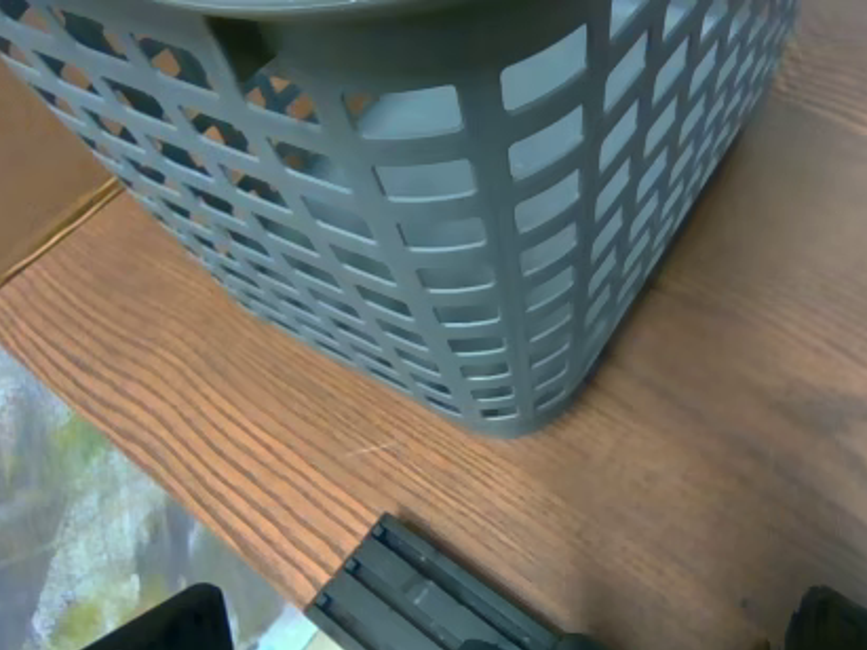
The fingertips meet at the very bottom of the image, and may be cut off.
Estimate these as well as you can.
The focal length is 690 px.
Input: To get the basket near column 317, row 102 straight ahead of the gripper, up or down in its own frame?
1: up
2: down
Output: 1
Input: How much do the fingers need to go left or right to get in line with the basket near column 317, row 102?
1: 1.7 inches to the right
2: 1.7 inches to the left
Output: 2
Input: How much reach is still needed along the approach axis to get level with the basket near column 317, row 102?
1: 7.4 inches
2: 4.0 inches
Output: 2
